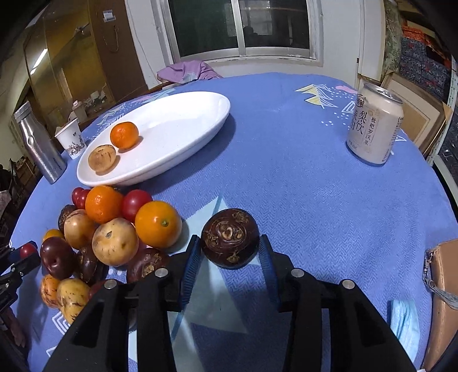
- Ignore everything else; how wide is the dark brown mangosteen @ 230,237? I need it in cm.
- 4.0 centimetres
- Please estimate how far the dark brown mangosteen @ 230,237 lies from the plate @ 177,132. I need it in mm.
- 201 millimetres
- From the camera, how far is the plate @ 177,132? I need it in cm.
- 24.8 centimetres
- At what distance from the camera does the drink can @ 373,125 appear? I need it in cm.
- 13.2 centimetres
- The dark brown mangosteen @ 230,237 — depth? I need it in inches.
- 4.3 inches
